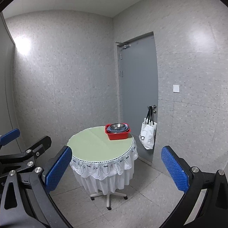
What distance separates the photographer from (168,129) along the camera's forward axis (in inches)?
51.38

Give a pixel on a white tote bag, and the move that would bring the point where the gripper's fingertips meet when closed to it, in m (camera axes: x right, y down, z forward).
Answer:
(148, 138), offset (0.477, 0.299, 1.332)

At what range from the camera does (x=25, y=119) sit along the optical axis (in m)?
1.219

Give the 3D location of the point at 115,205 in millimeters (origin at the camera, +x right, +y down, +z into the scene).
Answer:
(11, 1139, 991)

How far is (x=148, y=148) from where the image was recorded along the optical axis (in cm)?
150.0

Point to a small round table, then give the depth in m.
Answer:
(93, 145), 0.854 m

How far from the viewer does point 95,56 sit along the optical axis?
1.676 m

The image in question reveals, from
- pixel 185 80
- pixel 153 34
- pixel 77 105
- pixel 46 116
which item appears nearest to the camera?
pixel 185 80

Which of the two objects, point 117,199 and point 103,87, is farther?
point 103,87

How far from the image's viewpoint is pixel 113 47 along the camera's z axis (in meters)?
1.828

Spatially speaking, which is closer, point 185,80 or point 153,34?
point 185,80

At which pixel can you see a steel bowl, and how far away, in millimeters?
[117,126], 1001 millimeters

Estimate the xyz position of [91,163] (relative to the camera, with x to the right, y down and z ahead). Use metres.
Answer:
(-0.153, 0.327, 0.657)

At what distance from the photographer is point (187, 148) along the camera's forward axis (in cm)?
109.4

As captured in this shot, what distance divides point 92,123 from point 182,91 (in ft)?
4.950

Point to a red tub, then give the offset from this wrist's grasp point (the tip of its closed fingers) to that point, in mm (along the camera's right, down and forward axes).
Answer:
(118, 135), offset (32, 145, 785)

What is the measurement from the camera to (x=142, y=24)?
117.7cm

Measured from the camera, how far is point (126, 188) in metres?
1.265

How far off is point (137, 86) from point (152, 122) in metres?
0.626

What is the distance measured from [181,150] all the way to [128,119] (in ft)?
3.675

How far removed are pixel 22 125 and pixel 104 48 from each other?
1886 millimetres
